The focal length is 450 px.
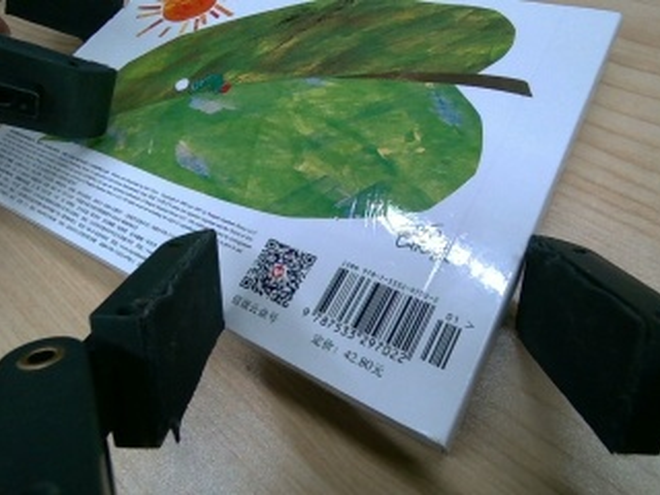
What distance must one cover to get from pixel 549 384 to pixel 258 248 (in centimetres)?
7.1

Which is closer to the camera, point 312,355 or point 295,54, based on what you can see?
point 312,355

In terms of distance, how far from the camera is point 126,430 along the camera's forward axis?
6.8 cm

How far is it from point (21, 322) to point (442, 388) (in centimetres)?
12.2

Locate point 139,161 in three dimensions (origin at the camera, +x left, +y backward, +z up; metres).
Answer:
(0.056, -0.131, 0.025)

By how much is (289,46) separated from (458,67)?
57mm

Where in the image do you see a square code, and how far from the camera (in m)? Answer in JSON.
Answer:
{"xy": [277, 273], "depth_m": 0.097}

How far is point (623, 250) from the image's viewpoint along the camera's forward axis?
10.9cm

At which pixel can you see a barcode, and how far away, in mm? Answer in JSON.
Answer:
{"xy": [388, 310], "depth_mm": 88}

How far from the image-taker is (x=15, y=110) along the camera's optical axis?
0.131 meters

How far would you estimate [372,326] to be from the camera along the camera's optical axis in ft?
0.292

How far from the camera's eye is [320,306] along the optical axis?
0.300 feet

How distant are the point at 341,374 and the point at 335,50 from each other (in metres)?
0.102

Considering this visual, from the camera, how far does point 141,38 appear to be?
0.171m

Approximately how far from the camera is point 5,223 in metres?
0.154

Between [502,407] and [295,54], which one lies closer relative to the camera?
[502,407]

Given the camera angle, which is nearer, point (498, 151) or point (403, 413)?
point (403, 413)

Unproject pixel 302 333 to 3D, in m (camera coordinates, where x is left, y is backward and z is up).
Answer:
(0.006, -0.094, -0.018)

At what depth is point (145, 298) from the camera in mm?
68
